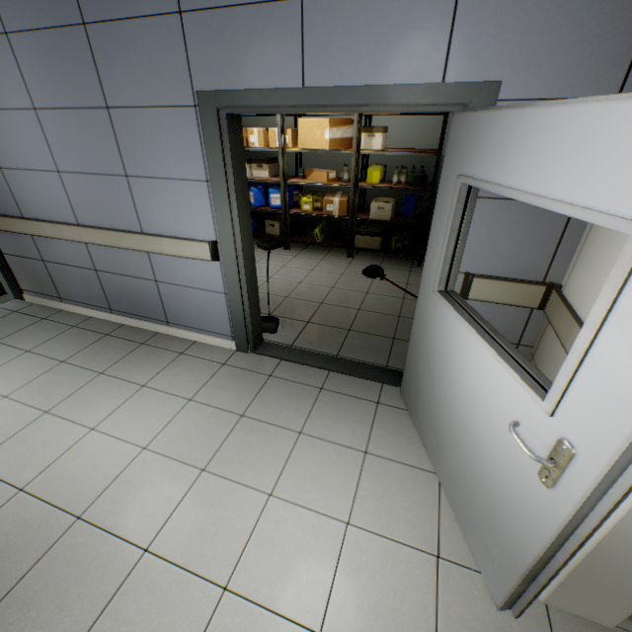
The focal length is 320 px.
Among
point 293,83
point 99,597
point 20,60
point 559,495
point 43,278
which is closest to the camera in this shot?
point 559,495

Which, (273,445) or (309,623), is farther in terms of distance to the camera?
(273,445)

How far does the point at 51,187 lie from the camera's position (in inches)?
120

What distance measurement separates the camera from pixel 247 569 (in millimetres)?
1652

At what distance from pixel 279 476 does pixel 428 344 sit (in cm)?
132

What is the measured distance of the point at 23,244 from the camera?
11.9ft

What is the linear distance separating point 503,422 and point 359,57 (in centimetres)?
205

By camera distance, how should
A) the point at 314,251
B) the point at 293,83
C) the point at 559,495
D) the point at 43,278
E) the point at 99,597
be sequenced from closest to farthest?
the point at 559,495
the point at 99,597
the point at 293,83
the point at 43,278
the point at 314,251

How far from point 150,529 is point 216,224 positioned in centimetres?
213

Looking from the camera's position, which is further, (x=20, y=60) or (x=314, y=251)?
(x=314, y=251)

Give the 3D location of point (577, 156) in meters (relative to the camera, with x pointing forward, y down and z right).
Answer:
(0.98, -0.50, 0.81)

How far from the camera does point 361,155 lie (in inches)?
211

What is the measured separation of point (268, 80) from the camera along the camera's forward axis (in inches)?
78.4

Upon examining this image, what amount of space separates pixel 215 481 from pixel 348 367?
146cm

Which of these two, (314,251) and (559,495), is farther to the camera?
(314,251)

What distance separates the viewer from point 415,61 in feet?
5.61

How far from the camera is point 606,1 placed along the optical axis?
55.0 inches

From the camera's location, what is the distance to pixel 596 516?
3.41 feet

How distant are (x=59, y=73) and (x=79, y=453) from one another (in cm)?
287

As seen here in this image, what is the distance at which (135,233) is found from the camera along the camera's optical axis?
2902 millimetres

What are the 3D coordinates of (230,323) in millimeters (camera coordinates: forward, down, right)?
(3139, 74, -848)

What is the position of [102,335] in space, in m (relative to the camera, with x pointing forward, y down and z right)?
(3.49, 0.21, -2.36)

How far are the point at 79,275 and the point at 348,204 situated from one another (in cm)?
402
